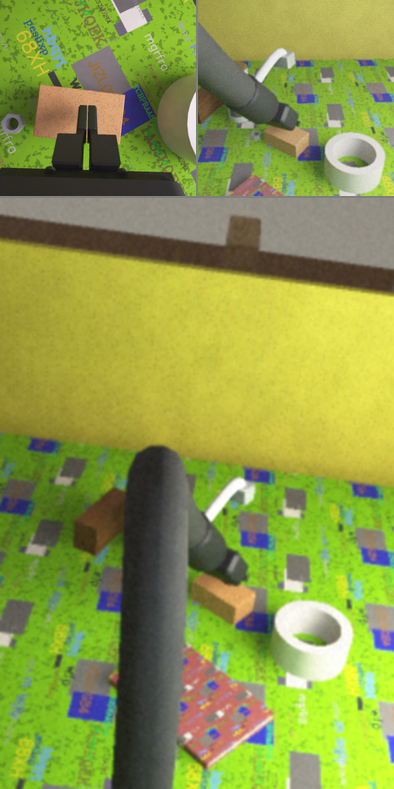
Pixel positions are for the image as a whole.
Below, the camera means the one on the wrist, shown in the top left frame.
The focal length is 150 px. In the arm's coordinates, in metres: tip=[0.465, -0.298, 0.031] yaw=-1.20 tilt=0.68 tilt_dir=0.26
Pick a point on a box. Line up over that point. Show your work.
Box: at (65, 110)
Going straight down, the gripper lands at: (86, 111)
Error right in the picture ≈ -0.018 m
Error up in the picture ≈ 0.001 m
Picture right, in the arm's axes = (cos(yaw), sin(yaw)) = (cos(-1.20), sin(-1.20)) = (0.362, -0.932)
Picture up, in the arm's axes = (-sin(yaw), cos(yaw)) = (0.932, 0.362)
Move = error right × picture right + error up × picture up = -0.018 × (0.362, -0.932) + 0.001 × (0.932, 0.362) = (-0.006, 0.017) m
New position = tip + move = (0.465, -0.298) + (-0.006, 0.017) = (0.459, -0.281) m
Distance to move = √((-0.006)² + 0.017²) = 0.018 m
Lined up before the move (within 0.02 m)? 0.018 < 0.02, so yes
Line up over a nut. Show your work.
Nut: at (7, 126)
Going straight down, the gripper lands at: (86, 111)
Error right in the picture ≈ -0.078 m
Error up in the picture ≈ -0.019 m
Picture right, in the arm's axes = (cos(yaw), sin(yaw)) = (cos(-1.20), sin(-1.20)) = (0.362, -0.932)
Picture up, in the arm's axes = (-sin(yaw), cos(yaw)) = (0.932, 0.362)
Move = error right × picture right + error up × picture up = -0.078 × (0.362, -0.932) + (-0.019) × (0.932, 0.362) = (-0.046, 0.066) m
New position = tip + move = (0.465, -0.298) + (-0.046, 0.066) = (0.419, -0.232) m
Distance to move = √((-0.046)² + 0.066²) = 0.080 m
Lined up before the move (within 0.02 m)? 0.080 ≥ 0.02, so no
